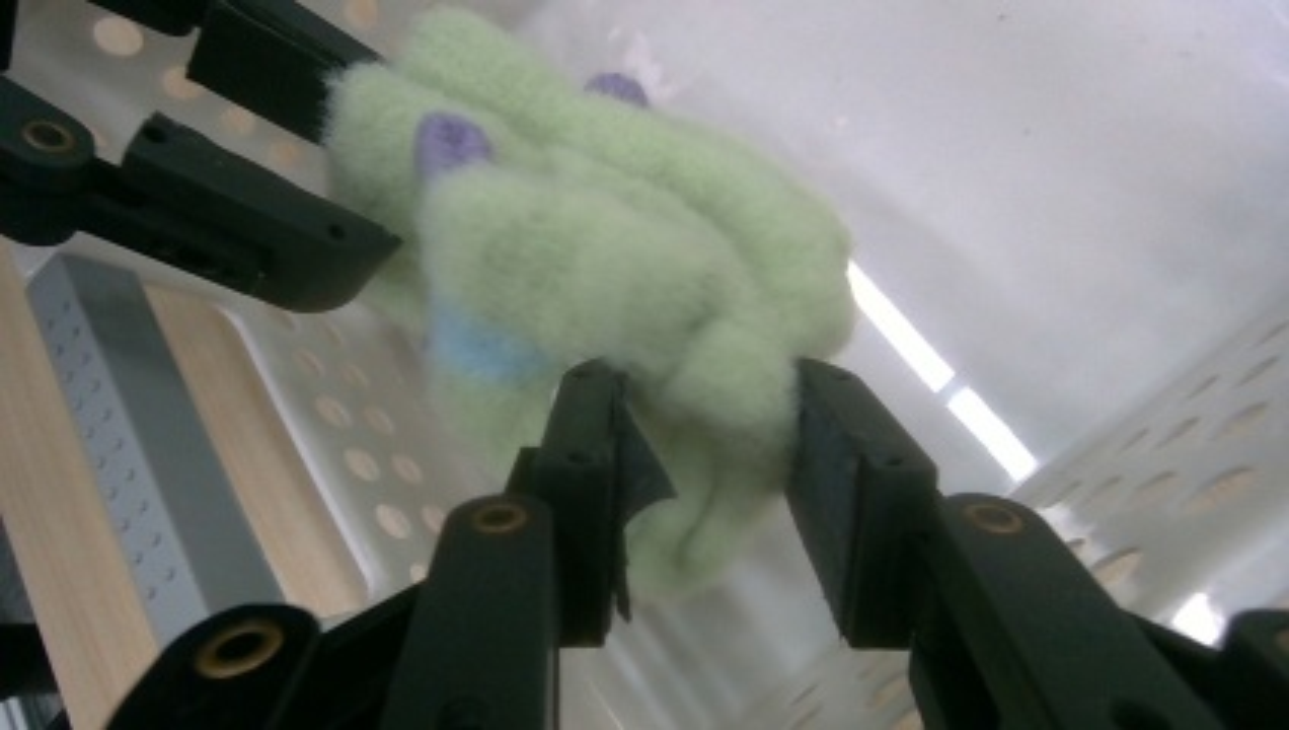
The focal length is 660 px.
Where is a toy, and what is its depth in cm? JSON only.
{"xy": [609, 287], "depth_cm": 9.5}
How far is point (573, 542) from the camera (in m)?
0.069
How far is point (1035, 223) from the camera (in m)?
0.153
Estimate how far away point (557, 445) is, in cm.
7.4
